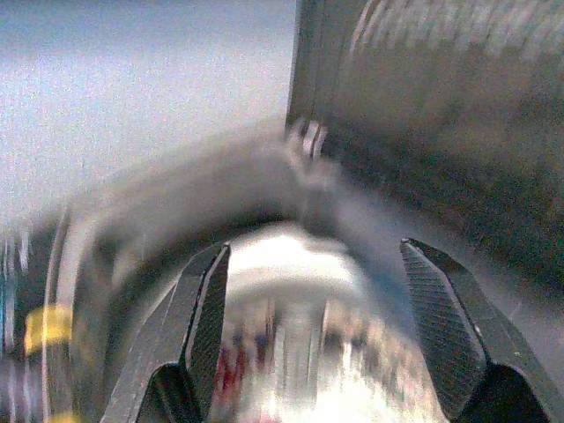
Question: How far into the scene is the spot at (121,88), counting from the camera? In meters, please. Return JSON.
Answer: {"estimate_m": 0.443}

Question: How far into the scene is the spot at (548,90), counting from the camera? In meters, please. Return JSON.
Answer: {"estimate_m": 0.231}

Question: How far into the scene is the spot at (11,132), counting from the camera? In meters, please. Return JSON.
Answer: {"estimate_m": 0.399}

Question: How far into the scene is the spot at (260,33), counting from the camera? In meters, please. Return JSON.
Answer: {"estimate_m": 0.507}

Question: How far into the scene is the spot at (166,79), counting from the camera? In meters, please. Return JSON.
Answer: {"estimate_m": 0.468}

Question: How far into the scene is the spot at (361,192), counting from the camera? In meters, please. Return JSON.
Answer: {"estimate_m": 0.360}

